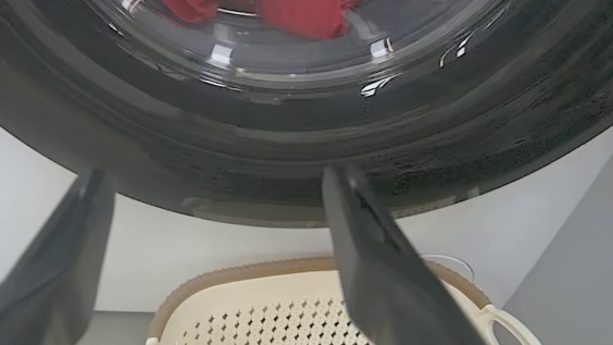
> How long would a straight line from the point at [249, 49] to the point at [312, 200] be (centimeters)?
My estimate is 10.8 centimeters.
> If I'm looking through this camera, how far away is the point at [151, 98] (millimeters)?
About 301 millimeters from the camera.
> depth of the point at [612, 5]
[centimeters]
It's about 29.3 centimeters away.
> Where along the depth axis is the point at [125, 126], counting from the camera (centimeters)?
Estimated at 30.1 centimeters.
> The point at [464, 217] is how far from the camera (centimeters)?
Close to 46.2 centimeters.
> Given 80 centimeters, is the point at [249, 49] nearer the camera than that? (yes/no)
Yes.
